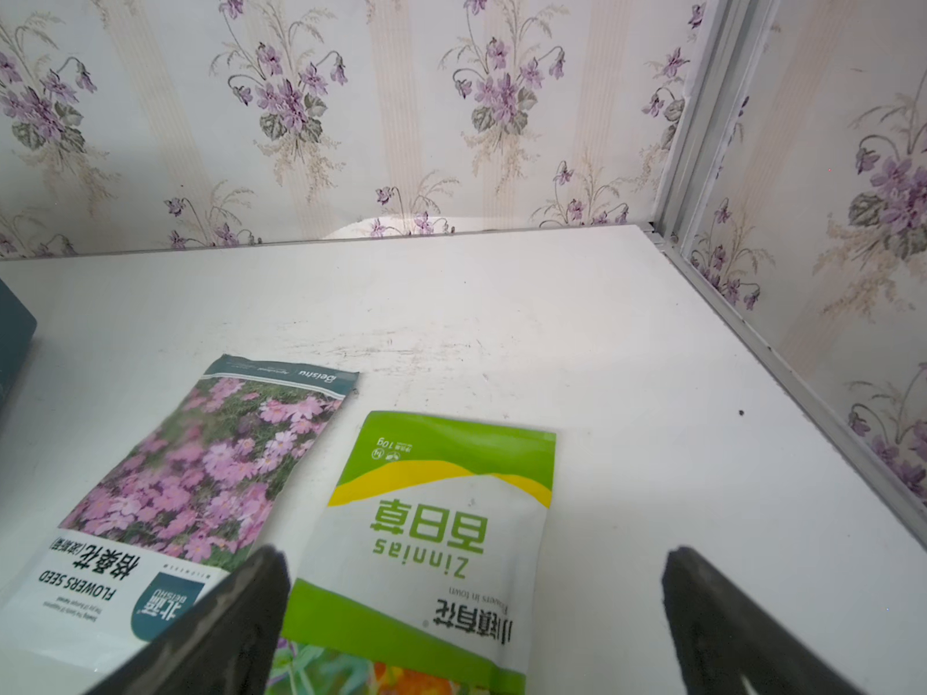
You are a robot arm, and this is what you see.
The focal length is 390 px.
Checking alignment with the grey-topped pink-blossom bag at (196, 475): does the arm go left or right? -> left
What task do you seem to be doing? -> I seem to be reaching toward seed packets on a white surface, perhaps to pick one up.
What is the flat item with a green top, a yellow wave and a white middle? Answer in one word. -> Packet
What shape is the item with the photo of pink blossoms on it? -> Flat and rectangular
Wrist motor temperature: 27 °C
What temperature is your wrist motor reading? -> My wrist motor is reading 27 °C.
